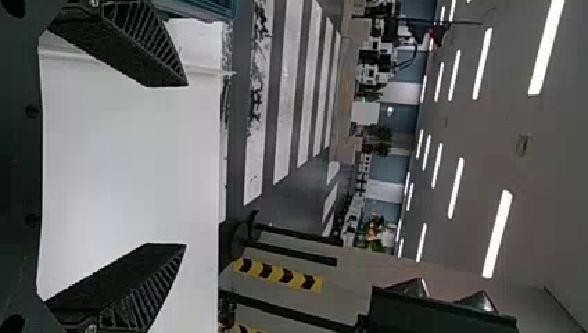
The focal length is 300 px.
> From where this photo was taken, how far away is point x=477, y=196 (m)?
4.75
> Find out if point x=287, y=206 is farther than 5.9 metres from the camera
Nope.
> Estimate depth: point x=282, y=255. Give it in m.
2.79
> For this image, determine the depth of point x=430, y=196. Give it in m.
8.44
